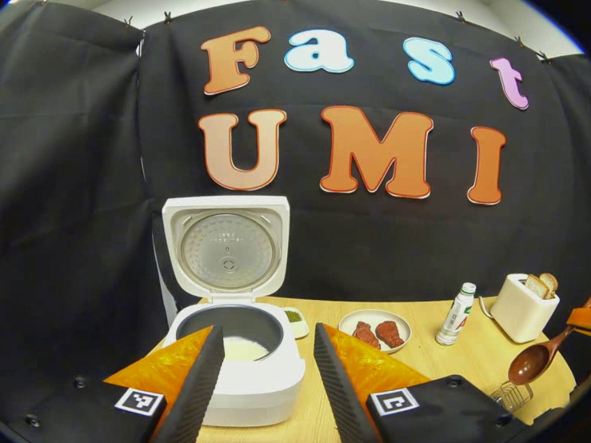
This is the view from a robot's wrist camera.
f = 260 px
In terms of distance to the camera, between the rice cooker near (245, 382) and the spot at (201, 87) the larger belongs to the spot at (201, 87).
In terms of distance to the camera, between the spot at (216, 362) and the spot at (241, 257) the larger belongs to the spot at (241, 257).
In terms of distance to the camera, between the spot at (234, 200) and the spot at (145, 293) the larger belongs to the spot at (145, 293).
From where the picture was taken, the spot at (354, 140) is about 736 mm away.
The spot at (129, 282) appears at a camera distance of 815 mm.
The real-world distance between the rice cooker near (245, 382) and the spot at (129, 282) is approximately 796 mm.
